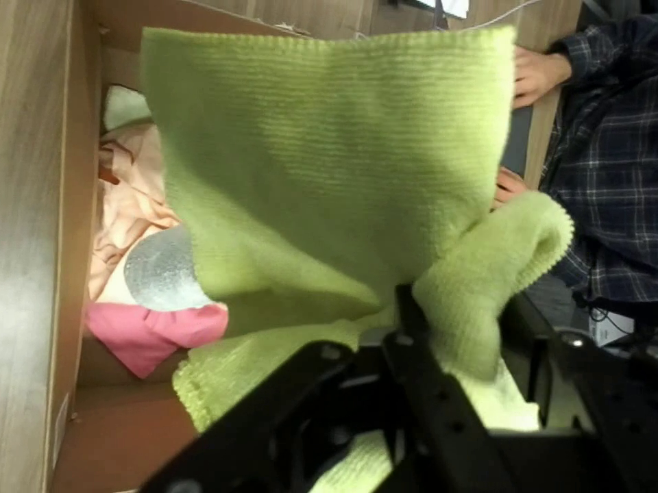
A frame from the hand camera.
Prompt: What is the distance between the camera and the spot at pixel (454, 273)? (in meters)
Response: Close to 0.143m.

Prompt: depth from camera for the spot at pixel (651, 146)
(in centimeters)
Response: Approximately 88.5cm.

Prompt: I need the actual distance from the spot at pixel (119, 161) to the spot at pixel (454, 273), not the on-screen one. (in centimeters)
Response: ~58.4cm

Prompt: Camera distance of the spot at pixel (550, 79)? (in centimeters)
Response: Close to 92.0cm.

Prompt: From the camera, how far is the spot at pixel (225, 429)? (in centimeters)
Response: Maybe 9.6cm.

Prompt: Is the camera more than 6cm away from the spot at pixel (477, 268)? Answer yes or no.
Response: yes

